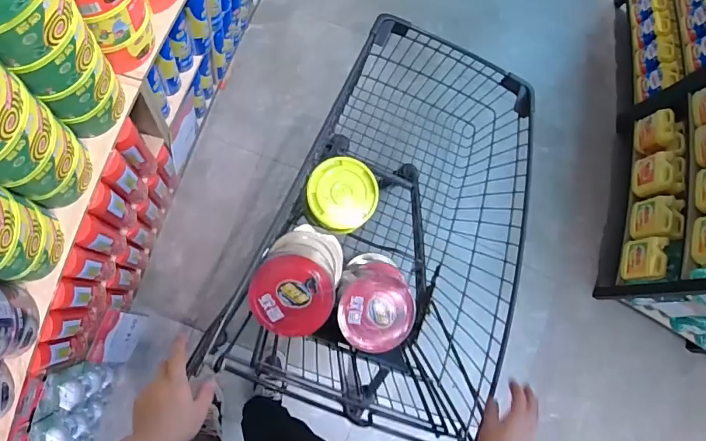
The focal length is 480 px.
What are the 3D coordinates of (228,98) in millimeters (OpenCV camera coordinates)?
(-398, -408, 1506)

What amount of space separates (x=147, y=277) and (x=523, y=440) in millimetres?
1211

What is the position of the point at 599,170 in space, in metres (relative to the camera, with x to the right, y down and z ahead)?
(1.029, -0.213, 1.764)

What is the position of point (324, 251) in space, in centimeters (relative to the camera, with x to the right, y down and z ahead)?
(-5.1, 5.6, 85.1)

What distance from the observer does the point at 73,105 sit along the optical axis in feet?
2.091

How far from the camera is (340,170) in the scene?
921 millimetres

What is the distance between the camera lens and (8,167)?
48.0 centimetres

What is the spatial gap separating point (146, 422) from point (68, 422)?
24.72 inches

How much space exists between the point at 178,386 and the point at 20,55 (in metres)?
0.449

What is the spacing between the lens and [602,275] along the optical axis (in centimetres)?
165.5

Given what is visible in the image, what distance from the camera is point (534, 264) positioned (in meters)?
1.727

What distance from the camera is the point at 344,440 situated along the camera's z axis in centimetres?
140.3

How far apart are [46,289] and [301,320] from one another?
440 mm

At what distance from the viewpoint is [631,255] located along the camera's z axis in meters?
1.526

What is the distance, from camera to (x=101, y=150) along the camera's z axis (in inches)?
29.15

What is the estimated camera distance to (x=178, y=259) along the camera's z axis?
1.430 m
